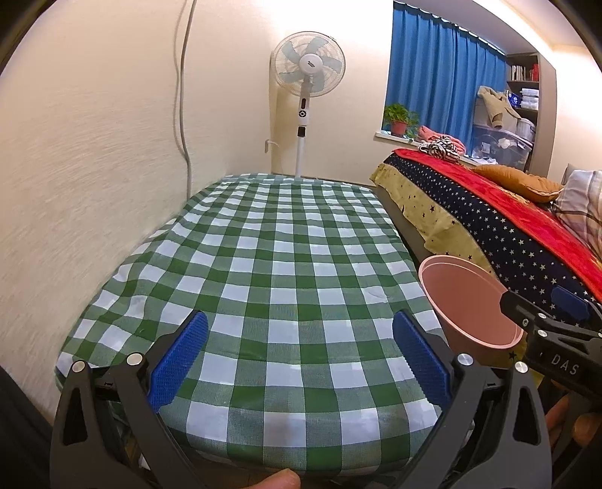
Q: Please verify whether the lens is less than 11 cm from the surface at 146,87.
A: No
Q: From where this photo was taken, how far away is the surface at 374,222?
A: About 49.0 cm
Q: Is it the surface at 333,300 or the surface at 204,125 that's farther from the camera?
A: The surface at 204,125
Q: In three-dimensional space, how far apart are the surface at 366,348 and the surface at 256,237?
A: About 25.8 cm
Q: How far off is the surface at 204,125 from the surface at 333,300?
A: About 52.1 cm
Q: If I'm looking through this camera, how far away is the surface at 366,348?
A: About 22.4 cm
